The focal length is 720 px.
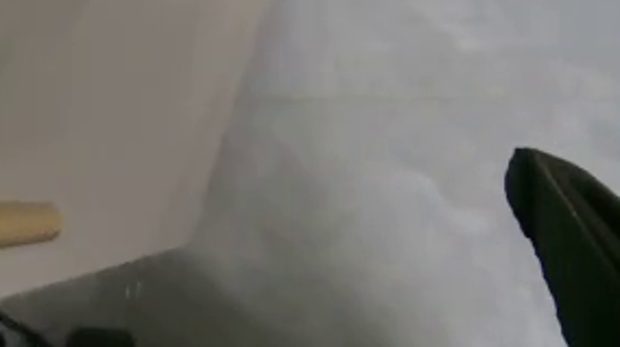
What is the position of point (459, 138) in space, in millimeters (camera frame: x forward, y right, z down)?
(760, 147, -36)

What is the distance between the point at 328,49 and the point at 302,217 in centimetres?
17.9

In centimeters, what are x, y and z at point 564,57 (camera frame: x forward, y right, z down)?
(76.4, 24.8, -11.6)

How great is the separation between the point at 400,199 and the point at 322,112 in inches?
4.77

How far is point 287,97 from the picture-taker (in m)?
0.764

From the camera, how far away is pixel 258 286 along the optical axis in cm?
75.5

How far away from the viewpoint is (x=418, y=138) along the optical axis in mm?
761

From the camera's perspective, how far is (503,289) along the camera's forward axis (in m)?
0.752

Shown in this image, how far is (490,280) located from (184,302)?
31.3 centimetres

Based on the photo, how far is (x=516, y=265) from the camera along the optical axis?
0.752m

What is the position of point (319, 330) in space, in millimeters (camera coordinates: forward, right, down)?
(754, 7, 164)

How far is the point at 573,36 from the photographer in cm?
76.5

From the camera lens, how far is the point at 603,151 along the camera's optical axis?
757 millimetres

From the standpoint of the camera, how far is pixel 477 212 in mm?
756

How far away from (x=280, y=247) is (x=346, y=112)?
157mm

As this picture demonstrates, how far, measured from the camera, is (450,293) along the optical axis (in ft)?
2.470

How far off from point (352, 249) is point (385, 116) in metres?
0.142
